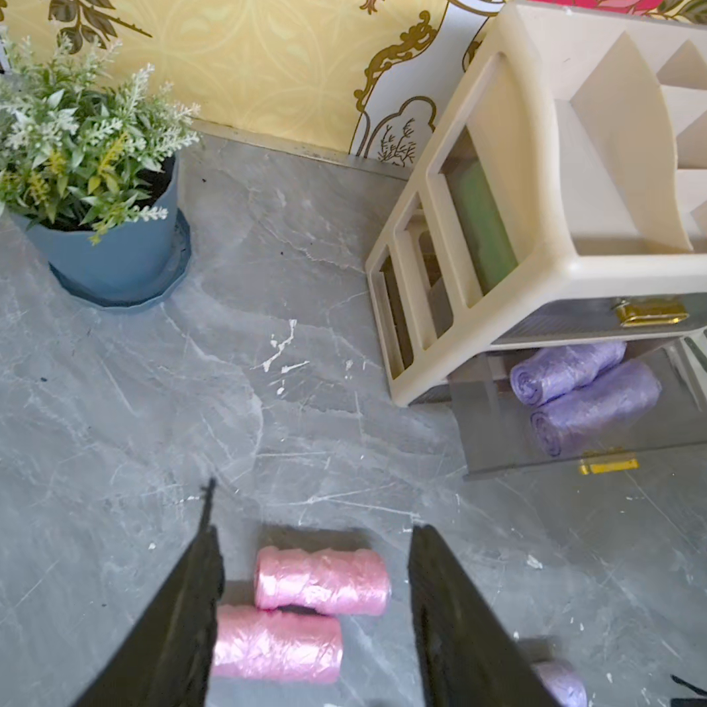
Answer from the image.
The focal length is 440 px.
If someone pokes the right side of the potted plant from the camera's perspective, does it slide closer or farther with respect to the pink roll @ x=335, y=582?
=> Farther
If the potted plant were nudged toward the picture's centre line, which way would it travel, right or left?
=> Right
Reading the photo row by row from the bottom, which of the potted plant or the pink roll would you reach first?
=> The pink roll
